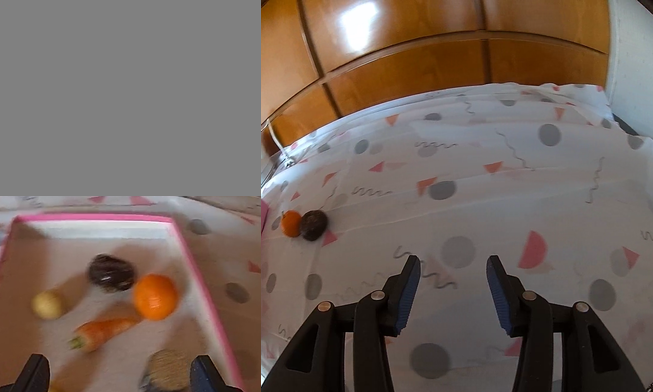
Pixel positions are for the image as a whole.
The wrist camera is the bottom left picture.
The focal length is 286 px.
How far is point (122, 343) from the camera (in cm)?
23.3
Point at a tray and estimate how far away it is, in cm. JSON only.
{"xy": [211, 314], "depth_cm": 23.2}
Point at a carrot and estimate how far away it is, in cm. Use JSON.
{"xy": [105, 332], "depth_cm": 22.2}
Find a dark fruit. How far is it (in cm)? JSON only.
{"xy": [111, 272], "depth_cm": 25.1}
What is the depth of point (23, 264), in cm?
28.5
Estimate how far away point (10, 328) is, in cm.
22.9
